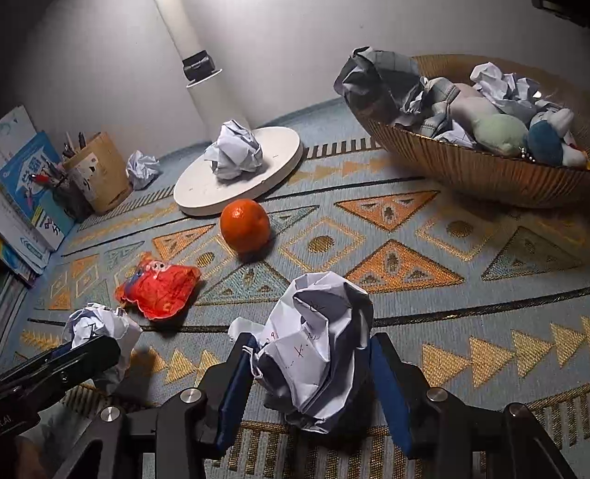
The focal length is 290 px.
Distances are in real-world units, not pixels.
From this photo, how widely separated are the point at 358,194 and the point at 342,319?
15.1 cm

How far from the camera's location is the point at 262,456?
11.4 cm

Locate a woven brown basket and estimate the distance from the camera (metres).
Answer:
[493,166], 0.115 metres

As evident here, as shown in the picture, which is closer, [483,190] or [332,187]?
[483,190]

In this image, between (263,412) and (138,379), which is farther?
(138,379)

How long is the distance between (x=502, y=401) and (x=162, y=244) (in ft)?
1.015

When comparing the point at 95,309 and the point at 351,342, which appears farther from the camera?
the point at 95,309

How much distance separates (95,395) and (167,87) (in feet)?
1.295

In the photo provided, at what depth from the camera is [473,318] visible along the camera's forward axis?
130 millimetres

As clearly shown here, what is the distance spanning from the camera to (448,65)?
26.8 centimetres

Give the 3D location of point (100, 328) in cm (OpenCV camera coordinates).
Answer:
(-11.6, 4.9, 13.3)

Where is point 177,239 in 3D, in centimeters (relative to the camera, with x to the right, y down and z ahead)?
(-12.0, -0.2, 27.4)

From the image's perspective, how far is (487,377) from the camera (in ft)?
0.347

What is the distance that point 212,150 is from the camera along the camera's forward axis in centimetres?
25.9

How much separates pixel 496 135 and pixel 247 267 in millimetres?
216

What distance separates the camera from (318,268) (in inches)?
7.49

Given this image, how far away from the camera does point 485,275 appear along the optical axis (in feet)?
0.476

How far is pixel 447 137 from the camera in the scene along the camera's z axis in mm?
160
